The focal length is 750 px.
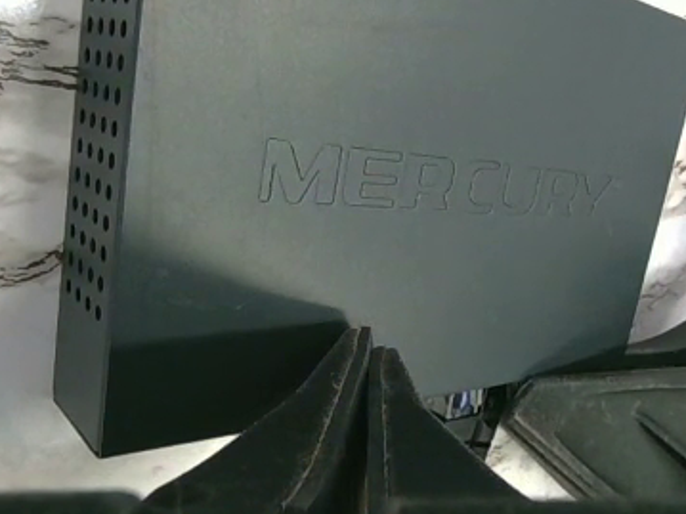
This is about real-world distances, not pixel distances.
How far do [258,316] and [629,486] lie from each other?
0.117 m

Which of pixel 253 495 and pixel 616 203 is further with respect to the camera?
pixel 616 203

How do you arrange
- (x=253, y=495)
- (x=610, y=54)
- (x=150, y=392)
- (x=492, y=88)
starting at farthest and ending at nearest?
(x=610, y=54) > (x=492, y=88) > (x=150, y=392) > (x=253, y=495)

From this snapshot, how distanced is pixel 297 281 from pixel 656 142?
0.116 m

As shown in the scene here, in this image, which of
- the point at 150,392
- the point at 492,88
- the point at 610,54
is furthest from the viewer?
the point at 610,54

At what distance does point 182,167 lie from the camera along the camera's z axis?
0.395ft

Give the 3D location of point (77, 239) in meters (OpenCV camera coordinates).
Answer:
(-0.045, -0.003, 0.131)

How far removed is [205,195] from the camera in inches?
4.89

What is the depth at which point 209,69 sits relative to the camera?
0.388ft

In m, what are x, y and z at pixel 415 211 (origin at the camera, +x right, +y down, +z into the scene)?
(0.015, -0.009, 0.152)

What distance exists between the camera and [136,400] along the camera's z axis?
0.421 ft

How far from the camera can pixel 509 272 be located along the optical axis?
0.175m

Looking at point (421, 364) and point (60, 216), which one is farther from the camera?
point (421, 364)

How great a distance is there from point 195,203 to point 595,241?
0.376ft

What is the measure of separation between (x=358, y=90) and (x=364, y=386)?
0.053 m

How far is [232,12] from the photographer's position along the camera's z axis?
0.386 ft

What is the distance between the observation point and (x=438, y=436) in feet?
0.308

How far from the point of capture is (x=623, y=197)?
19.6 centimetres

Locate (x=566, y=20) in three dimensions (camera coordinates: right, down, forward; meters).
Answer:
(0.050, -0.052, 0.163)

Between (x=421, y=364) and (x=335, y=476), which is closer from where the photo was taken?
(x=335, y=476)

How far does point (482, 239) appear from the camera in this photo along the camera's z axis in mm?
166

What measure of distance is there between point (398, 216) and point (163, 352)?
0.172ft

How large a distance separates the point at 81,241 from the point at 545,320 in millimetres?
115
